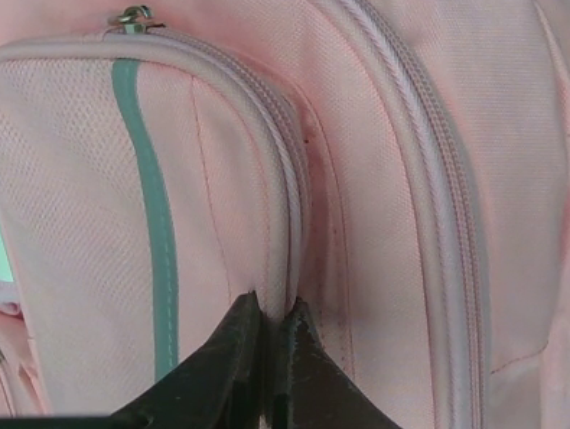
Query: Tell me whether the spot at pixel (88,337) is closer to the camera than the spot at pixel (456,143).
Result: no
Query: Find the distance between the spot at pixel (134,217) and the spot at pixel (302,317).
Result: 60 mm
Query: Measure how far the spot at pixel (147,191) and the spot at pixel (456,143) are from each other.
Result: Roughly 84 mm.
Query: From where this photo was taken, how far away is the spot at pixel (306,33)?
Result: Looks like 147 mm.
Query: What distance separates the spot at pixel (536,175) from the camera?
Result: About 156 mm.
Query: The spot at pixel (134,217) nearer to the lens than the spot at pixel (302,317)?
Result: no
